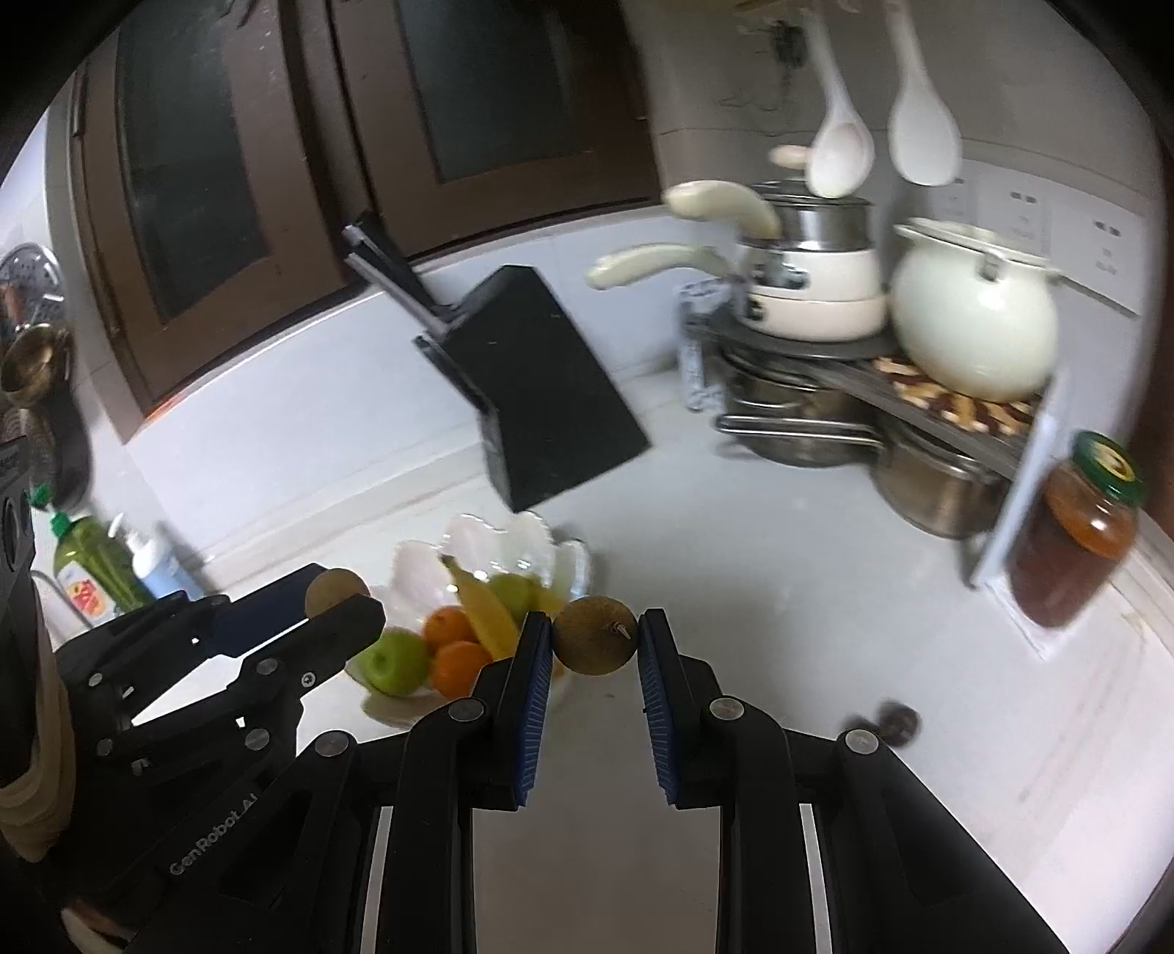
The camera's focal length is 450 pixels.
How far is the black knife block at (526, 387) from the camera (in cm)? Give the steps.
True size ≈ 12.1 cm
Edge pixels: (479, 418), (589, 348)
Size in the image = √((589 - 479)² + (418 - 348)²) = 130 px
Depth = focal length × true size / size in the image = 450 × 12.1 / 130 = 41.9 cm
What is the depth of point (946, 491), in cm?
29.6
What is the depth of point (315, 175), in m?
0.306
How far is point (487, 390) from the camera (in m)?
0.374
